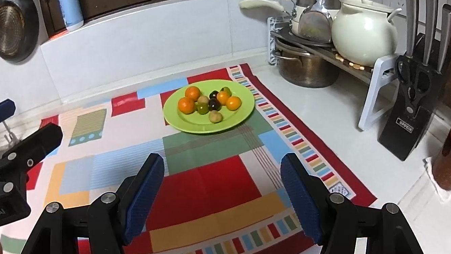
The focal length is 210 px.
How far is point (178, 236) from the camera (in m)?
0.250
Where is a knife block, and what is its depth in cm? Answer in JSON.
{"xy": [395, 130], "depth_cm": 30.3}
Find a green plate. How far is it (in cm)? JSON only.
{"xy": [195, 123], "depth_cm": 46.0}
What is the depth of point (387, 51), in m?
0.305
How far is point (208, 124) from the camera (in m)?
0.450
